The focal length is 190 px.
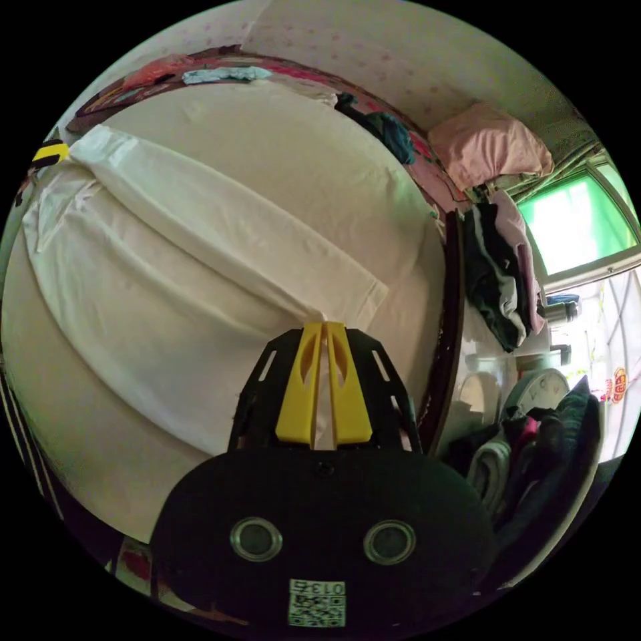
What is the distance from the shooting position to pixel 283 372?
8.3 centimetres

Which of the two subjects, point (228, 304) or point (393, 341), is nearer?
point (228, 304)

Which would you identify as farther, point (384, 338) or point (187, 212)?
point (384, 338)

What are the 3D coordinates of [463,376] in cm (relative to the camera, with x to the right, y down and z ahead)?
(22.1, 7.8, 23.9)

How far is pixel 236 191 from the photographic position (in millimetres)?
182

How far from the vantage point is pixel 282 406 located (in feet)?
0.22

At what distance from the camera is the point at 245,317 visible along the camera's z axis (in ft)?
0.54

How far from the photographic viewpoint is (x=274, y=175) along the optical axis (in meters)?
0.21

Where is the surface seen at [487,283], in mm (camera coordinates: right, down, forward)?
(279, -73, 240)

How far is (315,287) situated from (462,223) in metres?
0.44

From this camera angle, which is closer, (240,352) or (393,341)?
(240,352)

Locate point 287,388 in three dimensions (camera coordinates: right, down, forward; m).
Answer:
(-0.015, 0.026, 0.075)

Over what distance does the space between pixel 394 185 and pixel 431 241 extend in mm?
144

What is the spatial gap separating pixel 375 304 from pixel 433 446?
0.21m

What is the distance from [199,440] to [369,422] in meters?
0.16

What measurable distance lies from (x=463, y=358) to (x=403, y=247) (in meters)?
0.21

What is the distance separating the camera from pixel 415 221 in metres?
0.32

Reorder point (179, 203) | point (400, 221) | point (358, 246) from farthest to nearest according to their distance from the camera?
point (400, 221), point (358, 246), point (179, 203)

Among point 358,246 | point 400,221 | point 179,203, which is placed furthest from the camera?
point 400,221

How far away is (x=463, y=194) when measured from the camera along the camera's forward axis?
2.833 feet

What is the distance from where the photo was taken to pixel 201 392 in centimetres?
13.8

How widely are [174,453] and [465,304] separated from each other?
0.44 meters

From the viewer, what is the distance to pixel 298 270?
0.20 metres
